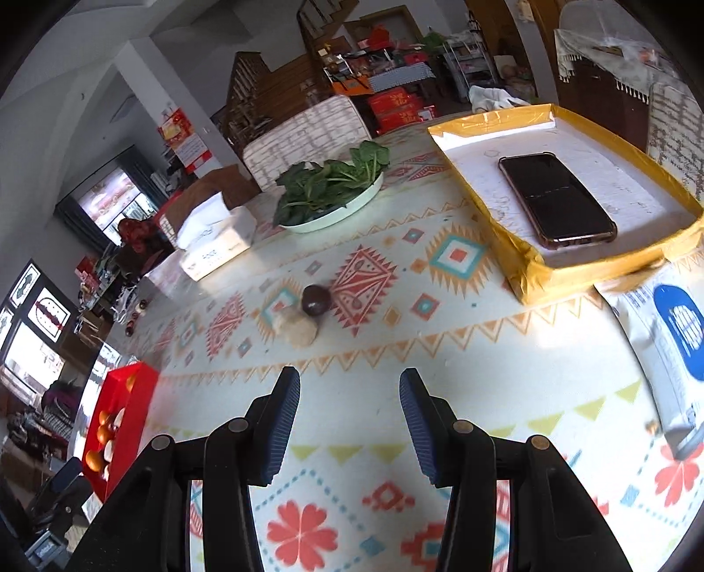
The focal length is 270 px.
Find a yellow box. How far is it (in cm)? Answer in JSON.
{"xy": [536, 283], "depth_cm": 12.8}
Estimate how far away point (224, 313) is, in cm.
33.2
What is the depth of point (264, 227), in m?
0.46
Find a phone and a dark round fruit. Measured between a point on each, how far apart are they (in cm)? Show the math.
Phone: pixel (563, 211), depth ≈ 16.3 cm
Dark round fruit: pixel (316, 300), depth ≈ 22.8 cm
Offset in the image plane ≈ 22.0 cm
Depth offset = 22.8 − 16.3 = 6.5 cm
Straight-line distance = √(offset in the image plane² + depth offset²) = √(22.0² + 6.5²) = 22.9 cm
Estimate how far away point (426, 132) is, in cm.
42.6
